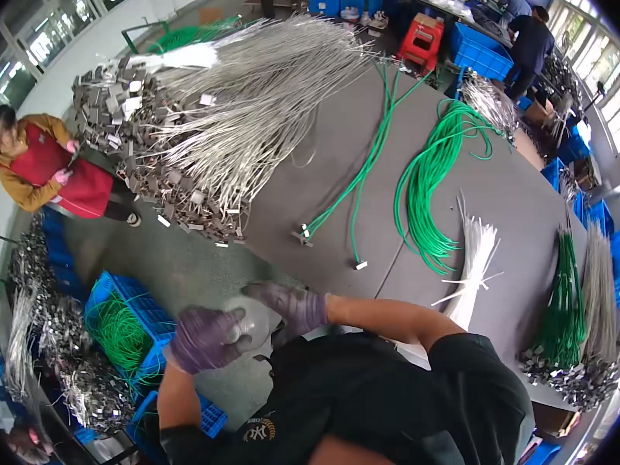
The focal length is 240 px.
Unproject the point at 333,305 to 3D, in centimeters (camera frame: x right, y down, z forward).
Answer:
(4.4, 13.5, 42.4)

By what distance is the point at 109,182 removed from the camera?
1017 mm

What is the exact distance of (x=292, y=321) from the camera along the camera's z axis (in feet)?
1.337

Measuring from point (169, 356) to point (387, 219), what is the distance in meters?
0.638

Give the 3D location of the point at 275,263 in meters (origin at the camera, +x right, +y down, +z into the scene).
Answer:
(-0.106, 0.095, 0.716)

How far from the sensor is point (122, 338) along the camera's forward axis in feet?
3.138

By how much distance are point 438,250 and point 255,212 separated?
0.572 metres

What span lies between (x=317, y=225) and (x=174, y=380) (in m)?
0.503

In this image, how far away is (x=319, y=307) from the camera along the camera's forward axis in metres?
0.433

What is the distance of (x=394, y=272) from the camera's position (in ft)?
2.128

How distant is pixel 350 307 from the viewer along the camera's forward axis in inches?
16.17

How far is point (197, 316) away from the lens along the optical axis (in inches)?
10.78

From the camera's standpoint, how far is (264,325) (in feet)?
1.287

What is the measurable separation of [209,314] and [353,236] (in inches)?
18.05

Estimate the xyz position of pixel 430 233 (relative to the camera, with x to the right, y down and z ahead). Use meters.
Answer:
(0.360, 0.004, 0.652)

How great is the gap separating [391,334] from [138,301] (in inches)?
55.95

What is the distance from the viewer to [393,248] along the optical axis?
0.653m

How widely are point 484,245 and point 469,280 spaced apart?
125mm
